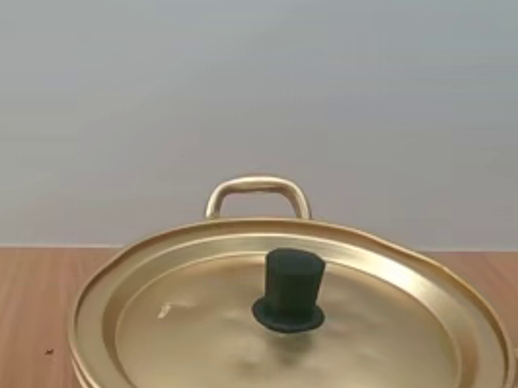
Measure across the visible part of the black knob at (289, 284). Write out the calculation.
True size ≈ 3.2 cm
Edge pixels: (289, 248), (289, 332)
Size in pixels = 332 − 248 = 84 px
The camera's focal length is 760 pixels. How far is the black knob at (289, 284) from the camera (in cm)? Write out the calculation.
Distance = focal length × true size ÷ size in pixels = 760 × 3.2 ÷ 84 = 29.0 cm
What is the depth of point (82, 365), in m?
0.267
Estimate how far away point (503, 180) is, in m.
0.501
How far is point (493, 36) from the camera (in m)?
0.454
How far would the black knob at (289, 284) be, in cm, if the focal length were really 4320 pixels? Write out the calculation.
Distance = focal length × true size ÷ size in pixels = 4320 × 3.2 ÷ 84 = 164.6 cm
